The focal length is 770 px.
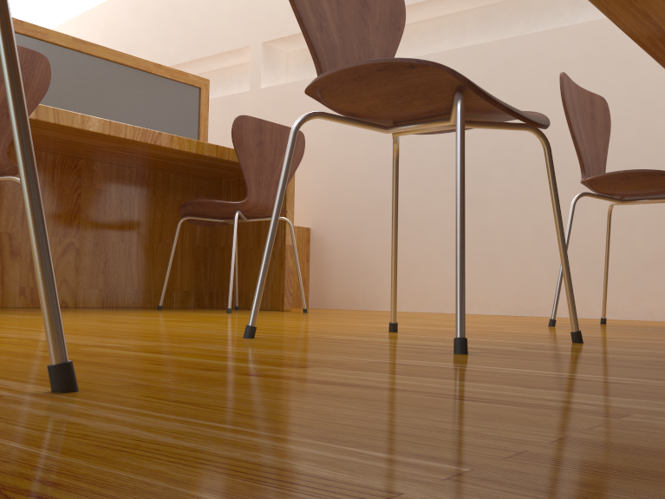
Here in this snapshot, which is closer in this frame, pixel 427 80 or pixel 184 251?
pixel 427 80

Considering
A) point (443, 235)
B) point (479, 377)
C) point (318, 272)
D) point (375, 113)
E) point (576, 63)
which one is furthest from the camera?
point (318, 272)

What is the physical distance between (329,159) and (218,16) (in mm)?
1260

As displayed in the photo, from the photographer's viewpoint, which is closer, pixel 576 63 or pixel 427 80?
pixel 427 80

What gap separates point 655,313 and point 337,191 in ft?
5.32

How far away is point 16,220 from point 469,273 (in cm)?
190

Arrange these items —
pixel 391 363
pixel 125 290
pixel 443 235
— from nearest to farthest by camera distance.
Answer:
pixel 391 363 < pixel 125 290 < pixel 443 235

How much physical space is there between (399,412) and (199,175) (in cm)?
285

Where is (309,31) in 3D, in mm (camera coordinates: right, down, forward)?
(-37, -354, 1256)

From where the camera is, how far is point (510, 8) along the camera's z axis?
364 centimetres

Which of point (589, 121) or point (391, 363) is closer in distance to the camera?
point (391, 363)

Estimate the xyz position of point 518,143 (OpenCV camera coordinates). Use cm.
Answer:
(80, -45, 334)

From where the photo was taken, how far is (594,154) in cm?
224

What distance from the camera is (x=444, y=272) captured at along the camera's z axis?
3.52 metres

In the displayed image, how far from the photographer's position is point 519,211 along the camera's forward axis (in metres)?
3.32

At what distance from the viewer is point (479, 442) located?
0.37 metres

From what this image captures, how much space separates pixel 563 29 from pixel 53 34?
6.69 ft

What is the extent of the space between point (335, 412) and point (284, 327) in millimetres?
1137

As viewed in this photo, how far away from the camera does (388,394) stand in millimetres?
544

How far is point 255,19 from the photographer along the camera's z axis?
14.2 ft

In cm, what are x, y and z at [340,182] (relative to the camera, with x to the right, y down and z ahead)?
(4, -34, 390)

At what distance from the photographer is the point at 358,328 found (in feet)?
5.35

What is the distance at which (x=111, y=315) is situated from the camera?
6.78 ft
